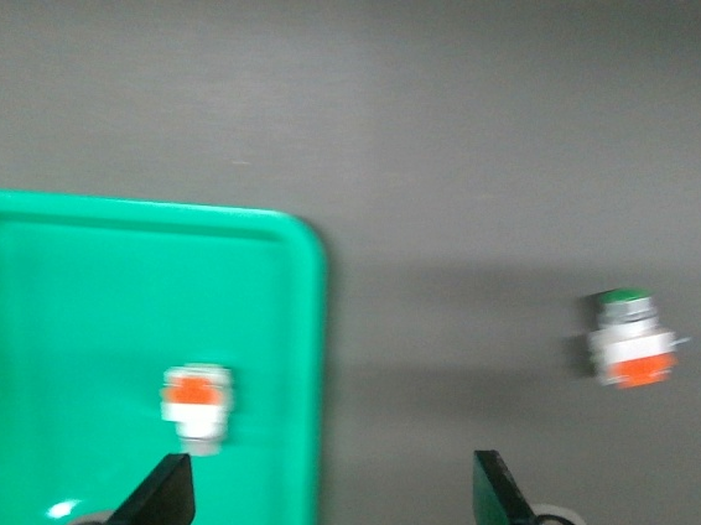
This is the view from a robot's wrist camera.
| Up or down in image to aim the jaws at the green tray at (x=88, y=311) | up |
| the green tray at (x=88, y=311) offset from gripper (L/R) | left: 19.7cm |
| the orange block at (x=200, y=398) lateral offset from the jaws | left: 10.6cm |
| the orange block at (x=200, y=398) approach depth from the fingertips | 17.1cm |
| axial distance tip to the green tray at (x=88, y=311) | 19.6cm |
